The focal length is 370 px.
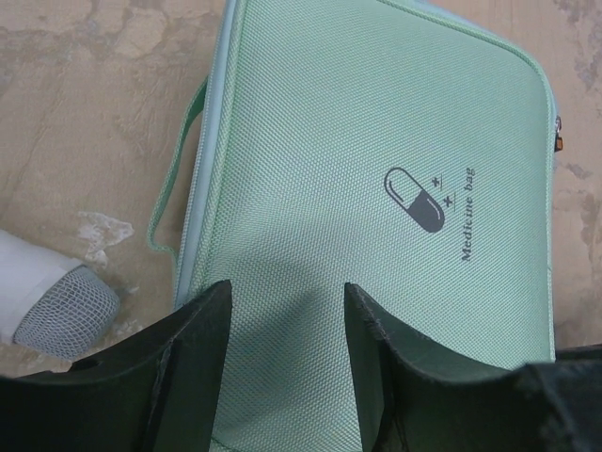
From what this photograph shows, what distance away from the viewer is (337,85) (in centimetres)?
18.0

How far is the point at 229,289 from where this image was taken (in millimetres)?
138

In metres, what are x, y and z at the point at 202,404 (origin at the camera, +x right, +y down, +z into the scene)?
(-0.030, 0.049, 0.103)

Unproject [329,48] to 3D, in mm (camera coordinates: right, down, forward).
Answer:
(11, -90, 183)

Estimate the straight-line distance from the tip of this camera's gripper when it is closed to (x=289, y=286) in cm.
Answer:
0.9

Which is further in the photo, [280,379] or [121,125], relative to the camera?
[121,125]

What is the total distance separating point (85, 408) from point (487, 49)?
264 mm

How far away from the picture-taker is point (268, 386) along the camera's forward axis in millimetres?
149

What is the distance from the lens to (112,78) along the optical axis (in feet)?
0.78

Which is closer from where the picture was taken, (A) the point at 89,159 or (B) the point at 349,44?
(B) the point at 349,44

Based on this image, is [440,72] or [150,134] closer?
[440,72]

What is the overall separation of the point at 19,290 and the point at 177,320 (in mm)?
117

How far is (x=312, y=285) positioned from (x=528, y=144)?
0.549 ft

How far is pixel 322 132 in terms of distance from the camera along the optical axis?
0.565ft

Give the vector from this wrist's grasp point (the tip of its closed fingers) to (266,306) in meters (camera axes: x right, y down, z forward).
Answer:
(-0.009, 0.008, 0.006)

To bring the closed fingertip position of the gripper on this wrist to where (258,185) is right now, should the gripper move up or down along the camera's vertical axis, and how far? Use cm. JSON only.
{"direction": "up", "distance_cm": 4.3}

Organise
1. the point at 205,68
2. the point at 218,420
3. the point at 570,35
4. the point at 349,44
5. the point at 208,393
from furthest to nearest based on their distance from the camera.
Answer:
the point at 570,35 > the point at 205,68 > the point at 349,44 > the point at 218,420 > the point at 208,393

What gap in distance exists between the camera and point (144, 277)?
0.23m

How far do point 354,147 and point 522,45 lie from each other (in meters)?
0.34

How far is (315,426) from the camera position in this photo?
0.494 ft

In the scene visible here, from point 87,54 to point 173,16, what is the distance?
64 mm

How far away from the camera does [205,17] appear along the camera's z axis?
265 millimetres

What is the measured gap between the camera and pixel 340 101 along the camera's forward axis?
7.02 inches

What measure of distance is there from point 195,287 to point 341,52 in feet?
0.44

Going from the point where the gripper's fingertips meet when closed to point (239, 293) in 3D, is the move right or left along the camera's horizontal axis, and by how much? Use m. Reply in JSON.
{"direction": "left", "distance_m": 0.020}

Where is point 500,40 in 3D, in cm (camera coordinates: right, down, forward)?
(12.6, -12.2, 23.5)

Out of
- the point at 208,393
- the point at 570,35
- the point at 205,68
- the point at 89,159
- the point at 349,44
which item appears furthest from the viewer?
the point at 570,35
